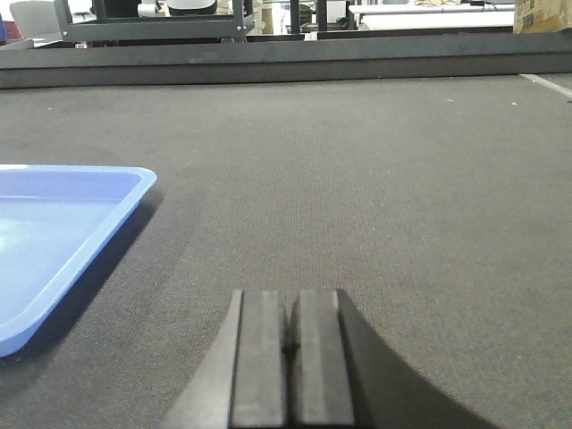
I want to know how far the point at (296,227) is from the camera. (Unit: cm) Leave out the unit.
41.5
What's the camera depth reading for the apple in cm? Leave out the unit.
not in the image
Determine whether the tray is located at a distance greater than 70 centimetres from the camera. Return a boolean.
false
